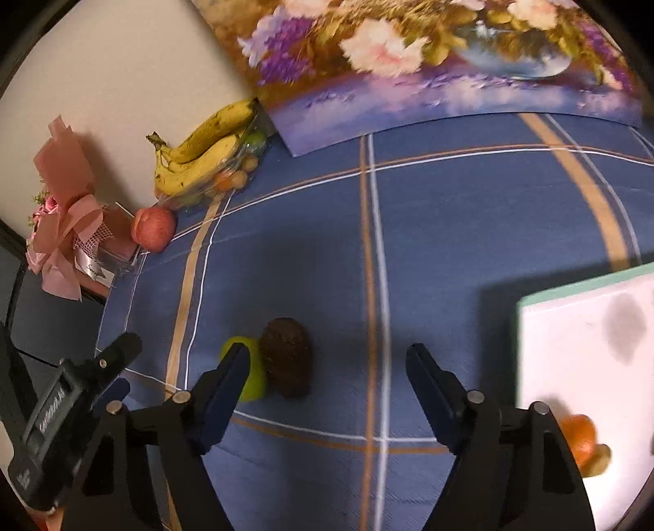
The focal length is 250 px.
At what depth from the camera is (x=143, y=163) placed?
367 millimetres

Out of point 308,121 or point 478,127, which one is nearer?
point 478,127

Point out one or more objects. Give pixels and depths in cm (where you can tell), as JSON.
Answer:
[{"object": "green fruit", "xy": [256, 378], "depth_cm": 16.5}, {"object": "orange", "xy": [581, 439]}, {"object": "apple", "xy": [153, 229], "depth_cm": 32.9}, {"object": "white tray", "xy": [589, 351]}, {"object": "dark brown fruit", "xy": [286, 358], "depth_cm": 16.0}]

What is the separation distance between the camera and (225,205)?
318mm

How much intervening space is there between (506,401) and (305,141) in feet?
1.05

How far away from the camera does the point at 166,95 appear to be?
0.26 metres

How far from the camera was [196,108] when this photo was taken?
288 millimetres

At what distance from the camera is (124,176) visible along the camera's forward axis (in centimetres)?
38.7

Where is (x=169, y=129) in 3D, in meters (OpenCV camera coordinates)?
(-0.269, -0.261, 0.311)

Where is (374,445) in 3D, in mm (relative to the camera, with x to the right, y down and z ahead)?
(31, 106, 134)

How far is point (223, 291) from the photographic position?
246 mm

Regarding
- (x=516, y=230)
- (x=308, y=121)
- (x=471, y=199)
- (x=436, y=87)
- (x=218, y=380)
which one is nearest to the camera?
(x=218, y=380)

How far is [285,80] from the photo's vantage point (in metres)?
0.21

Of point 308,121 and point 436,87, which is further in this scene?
point 308,121

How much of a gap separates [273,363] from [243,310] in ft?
0.26

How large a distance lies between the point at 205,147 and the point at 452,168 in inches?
12.47

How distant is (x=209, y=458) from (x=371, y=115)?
0.39m

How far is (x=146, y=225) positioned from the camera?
326 millimetres
